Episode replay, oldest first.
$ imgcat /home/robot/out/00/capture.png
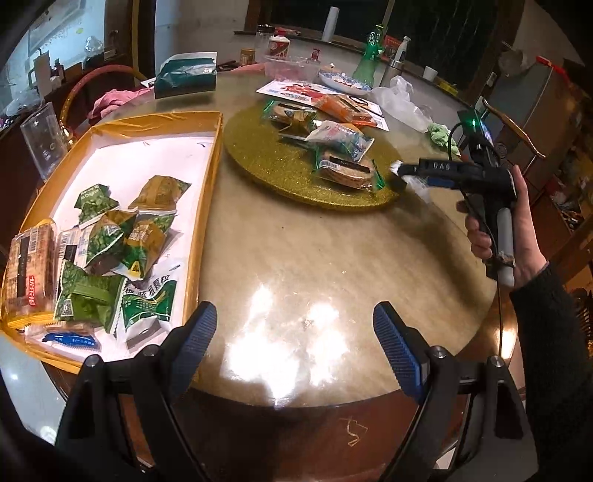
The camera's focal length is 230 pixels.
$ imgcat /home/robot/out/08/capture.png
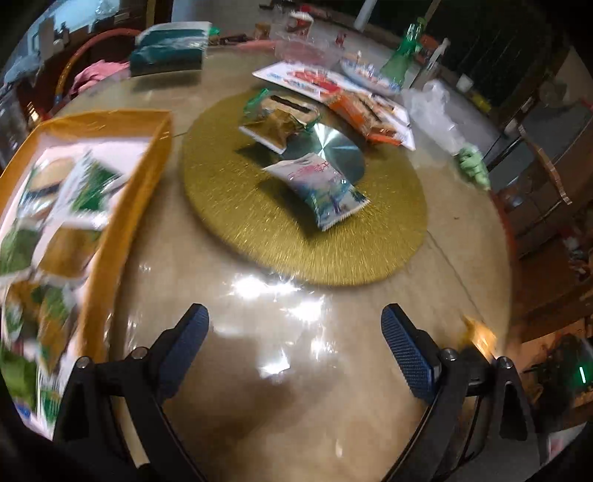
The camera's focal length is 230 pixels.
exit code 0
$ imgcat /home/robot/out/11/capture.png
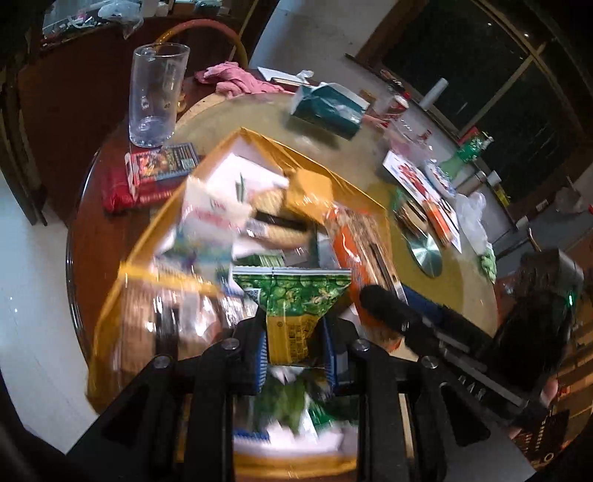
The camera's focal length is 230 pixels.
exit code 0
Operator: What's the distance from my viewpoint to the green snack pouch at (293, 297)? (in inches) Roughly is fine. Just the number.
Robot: 4
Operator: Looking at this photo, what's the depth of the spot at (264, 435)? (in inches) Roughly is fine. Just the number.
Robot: 5
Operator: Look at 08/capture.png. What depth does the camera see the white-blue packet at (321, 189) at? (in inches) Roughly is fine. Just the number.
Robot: 8
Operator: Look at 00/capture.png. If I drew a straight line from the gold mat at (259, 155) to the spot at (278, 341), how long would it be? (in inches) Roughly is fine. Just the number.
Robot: 10
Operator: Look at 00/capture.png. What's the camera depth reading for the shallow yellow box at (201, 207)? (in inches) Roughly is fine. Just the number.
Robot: 7
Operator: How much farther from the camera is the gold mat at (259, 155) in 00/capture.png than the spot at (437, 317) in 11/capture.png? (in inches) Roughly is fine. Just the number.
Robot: 6
